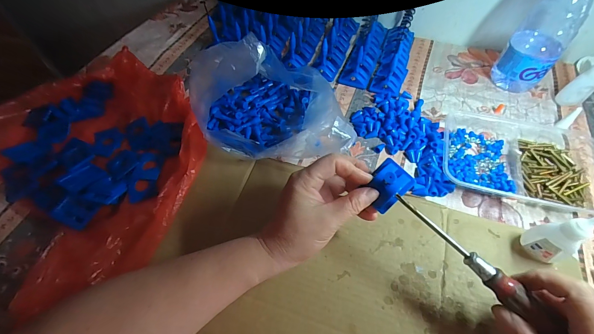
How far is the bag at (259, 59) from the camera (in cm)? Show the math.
Opposite edges: (190, 102), (338, 102)
Physical span ≈ 19.5 cm
Span in pixels = 338 - 190 = 148 px
Focal length ≈ 280 px
Depth = focal length · physical span / span in pixels = 280 · 19.5 / 148 = 36.9 cm
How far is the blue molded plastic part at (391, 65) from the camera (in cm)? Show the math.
Opposite edges: (406, 28), (383, 93)
Physical span ≈ 11.3 cm
Span in pixels = √((406 - 383)² + (93 - 28)²) = 69 px
Depth = focal length · physical span / span in pixels = 280 · 11.3 / 69 = 45.9 cm
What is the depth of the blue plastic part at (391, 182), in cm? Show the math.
Opposite edges: (405, 170), (371, 205)
Physical span ≈ 4.5 cm
Span in pixels = √((405 - 371)² + (205 - 170)²) = 49 px
Depth = focal length · physical span / span in pixels = 280 · 4.5 / 49 = 25.7 cm
